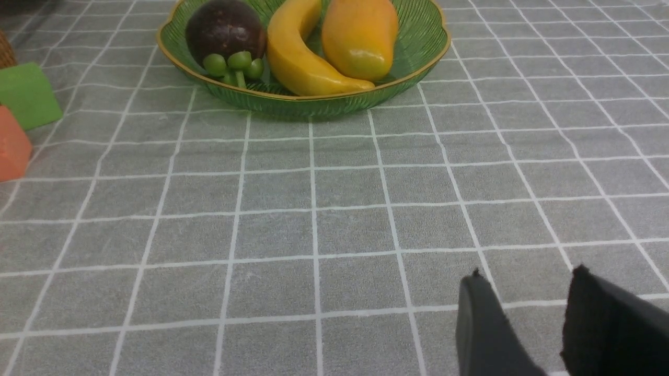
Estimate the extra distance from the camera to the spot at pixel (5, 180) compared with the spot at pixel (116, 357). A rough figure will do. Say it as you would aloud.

Nine centimetres

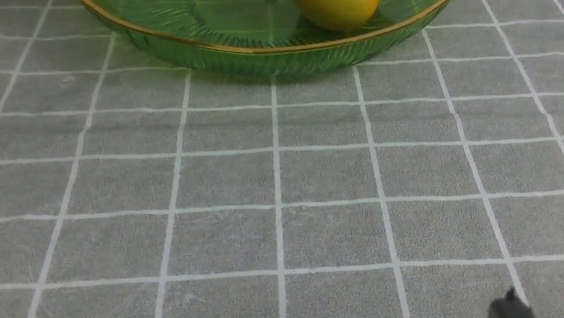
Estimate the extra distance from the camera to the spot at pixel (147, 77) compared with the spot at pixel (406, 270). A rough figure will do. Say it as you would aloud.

Eleven centimetres

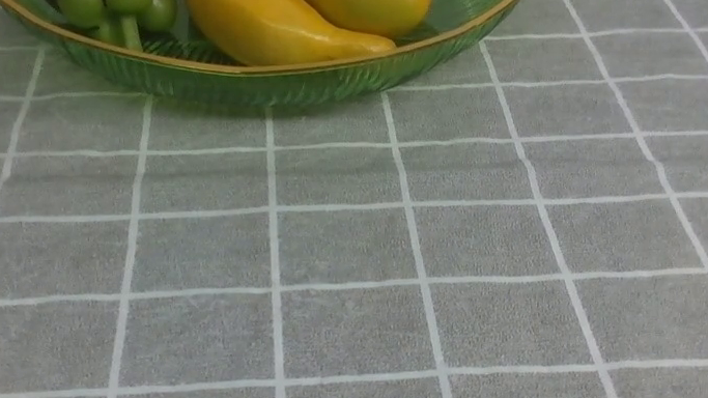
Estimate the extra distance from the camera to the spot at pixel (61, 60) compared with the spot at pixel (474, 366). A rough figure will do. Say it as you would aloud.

Thirteen centimetres

